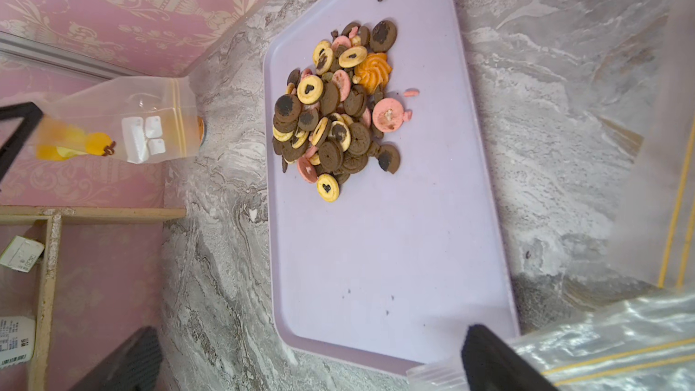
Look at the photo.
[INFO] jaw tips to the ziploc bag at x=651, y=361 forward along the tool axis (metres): 0.032
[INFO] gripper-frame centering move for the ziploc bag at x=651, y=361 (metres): right 0.161 / down 0.055
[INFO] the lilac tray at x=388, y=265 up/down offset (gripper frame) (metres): down 0.121
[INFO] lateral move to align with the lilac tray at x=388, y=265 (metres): right 0.075
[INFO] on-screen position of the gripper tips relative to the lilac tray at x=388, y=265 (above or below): below
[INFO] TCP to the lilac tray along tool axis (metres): 0.162
